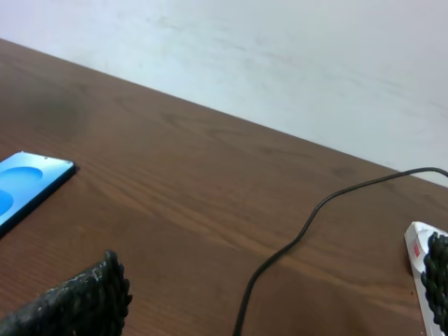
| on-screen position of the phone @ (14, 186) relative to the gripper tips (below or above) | above |
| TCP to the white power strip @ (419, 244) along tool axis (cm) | 20 |
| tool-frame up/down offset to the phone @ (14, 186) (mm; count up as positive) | -80 |
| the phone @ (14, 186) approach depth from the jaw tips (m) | 0.21 |
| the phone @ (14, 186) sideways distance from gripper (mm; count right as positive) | -270 |
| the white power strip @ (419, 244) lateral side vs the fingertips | right |
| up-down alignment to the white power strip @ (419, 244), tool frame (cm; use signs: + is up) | -15 |
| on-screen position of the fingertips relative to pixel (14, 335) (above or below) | above |
